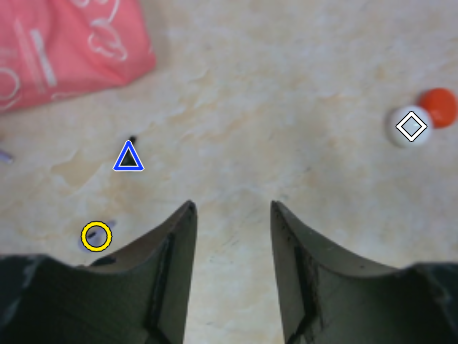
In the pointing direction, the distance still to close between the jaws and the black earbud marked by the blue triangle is 9.3 cm.
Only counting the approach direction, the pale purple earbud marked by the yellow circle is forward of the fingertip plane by 3.0 cm.
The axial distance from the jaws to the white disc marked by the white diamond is 16.4 cm.
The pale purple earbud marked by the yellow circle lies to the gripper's left.
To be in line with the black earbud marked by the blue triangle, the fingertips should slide 9.7 cm to the left.
